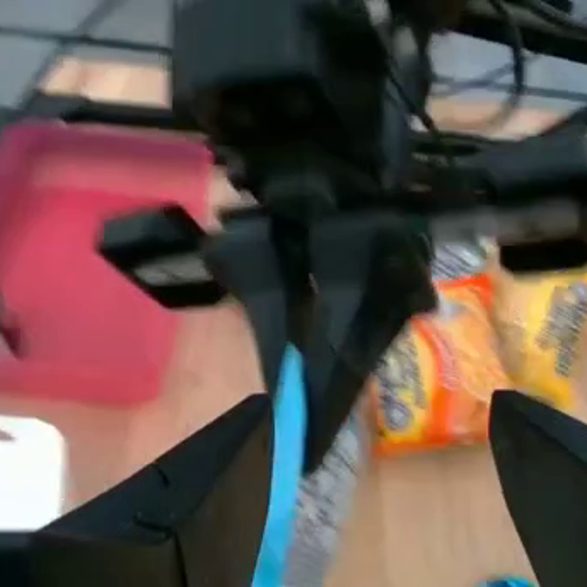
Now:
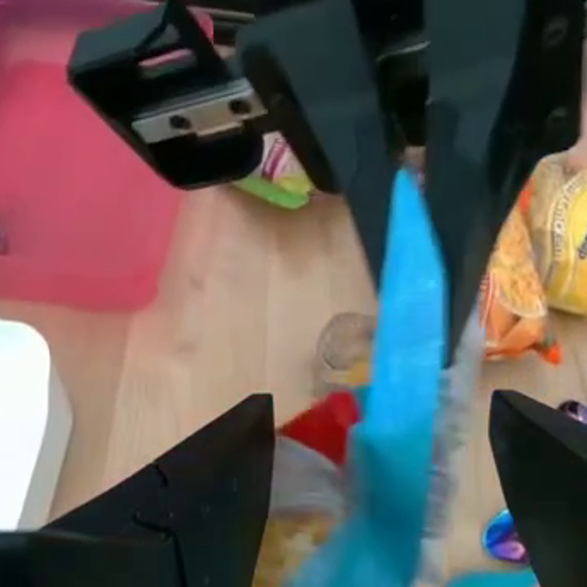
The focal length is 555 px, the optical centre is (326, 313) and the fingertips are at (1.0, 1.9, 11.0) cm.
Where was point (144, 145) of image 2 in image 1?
[145, 286]
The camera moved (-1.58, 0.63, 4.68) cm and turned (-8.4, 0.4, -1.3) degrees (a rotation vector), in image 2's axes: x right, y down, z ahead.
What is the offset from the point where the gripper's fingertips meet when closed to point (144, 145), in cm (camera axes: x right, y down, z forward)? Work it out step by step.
Match in image 1: (145, 286)
Lens distortion: small
Without the rotation = (145, 286) rotated by (8.4, -0.4, 1.3) degrees = (139, 199)
Disparity in y = 199 - 145 = 54 px
Pixels from centre = 199 - 313 = -114 px
Depth = (focal length * move down - pixels from centre * move ahead) / disparity = (555 * 0.63 - (-114) * 4.68) / 54 = (349.65 - (-533.52)) / 54 = 883.17 / 54 = 16.4 cm
Right of the camera = (x - centre x) * depth / focal length = (144 - 326) * 16.4 / 555 = -5.4 cm
Down from the camera = (y - centre y) * depth / focal length = (145 - 313) * 16.4 / 555 = -5.0 cm
Offset = (right, down, depth) - fingertips = (-5.4, -5.0, 16.4) - (1.0, 1.9, 11.0) = (-6.4, -6.9, 5.4) cm
Would the fingertips close on that exact spot? no
